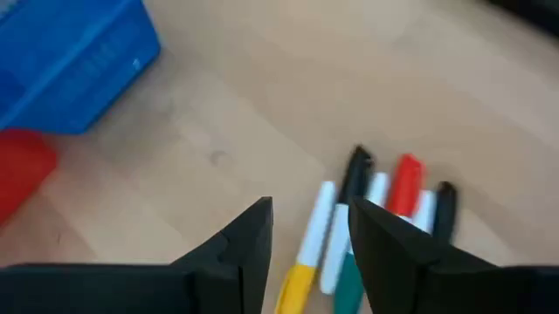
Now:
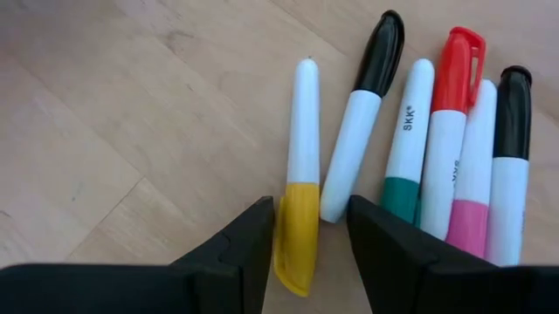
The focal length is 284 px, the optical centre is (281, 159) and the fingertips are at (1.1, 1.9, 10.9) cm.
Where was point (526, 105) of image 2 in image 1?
[451, 210]
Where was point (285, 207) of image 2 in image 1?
[289, 279]
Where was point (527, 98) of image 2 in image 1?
[452, 204]
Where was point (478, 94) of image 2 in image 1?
[419, 202]
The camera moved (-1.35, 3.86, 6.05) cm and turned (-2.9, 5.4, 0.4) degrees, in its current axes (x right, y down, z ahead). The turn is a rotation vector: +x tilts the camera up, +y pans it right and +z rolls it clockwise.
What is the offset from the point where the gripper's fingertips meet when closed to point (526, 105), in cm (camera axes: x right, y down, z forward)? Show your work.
In image 1: (451, 210)
Lens distortion: small
Without the rotation = (451, 210) rotated by (2.9, -5.4, -0.4) degrees = (416, 192)
Disparity in x = 416 - 526 = -110 px
Pixels from centre = 416 - 281 = 135 px
Depth = (focal length * move right - pixels from centre * move ahead) / disparity = (284 * (-1.35) - 135 * 6.05) / (-110) = (-383.4 - 816.75) / (-110) = -1200.15 / (-110) = 10.9 cm
Right of the camera = (x - centre x) * depth / focal length = (526 - 281) * 10.9 / 284 = 9.4 cm
Down from the camera = (y - centre y) * depth / focal length = (105 - 159) * 10.9 / 284 = -2.1 cm
Offset = (right, down, depth) - fingertips = (9.4, -2.1, 10.9) - (1.1, 1.9, 10.9) = (8.3, -4.0, 0.0) cm
If I closed now, would that point be between the fingertips? no
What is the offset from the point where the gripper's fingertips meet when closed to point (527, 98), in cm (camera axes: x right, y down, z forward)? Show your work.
In image 1: (452, 204)
Lens distortion: small
Without the rotation = (452, 204) rotated by (2.9, -5.4, -0.4) degrees = (417, 186)
Disparity in x = 417 - 527 = -110 px
Pixels from centre = 417 - 281 = 136 px
Depth = (focal length * move right - pixels from centre * move ahead) / disparity = (284 * (-1.35) - 136 * 6.05) / (-110) = (-383.4 - 822.8) / (-110) = -1206.2 / (-110) = 11.0 cm
Right of the camera = (x - centre x) * depth / focal length = (527 - 281) * 11.0 / 284 = 9.5 cm
Down from the camera = (y - centre y) * depth / focal length = (98 - 159) * 11.0 / 284 = -2.4 cm
Offset = (right, down, depth) - fingertips = (9.5, -2.4, 11.0) - (1.1, 1.9, 10.9) = (8.4, -4.3, 0.1) cm
If I closed now, would that point be between the fingertips? no
